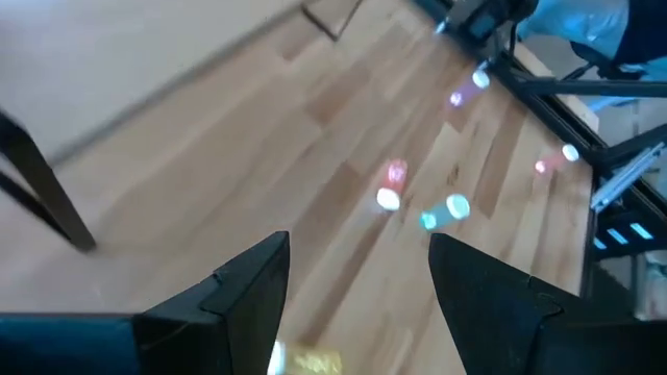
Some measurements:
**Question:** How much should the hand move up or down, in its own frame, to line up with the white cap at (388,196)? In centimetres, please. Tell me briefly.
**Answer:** The gripper should go 9 centimeters down.

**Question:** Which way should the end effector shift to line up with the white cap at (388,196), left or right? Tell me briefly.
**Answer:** It's right for the white cap at (388,196).

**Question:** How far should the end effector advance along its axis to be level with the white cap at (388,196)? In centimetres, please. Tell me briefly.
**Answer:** Estimated 29 centimeters.

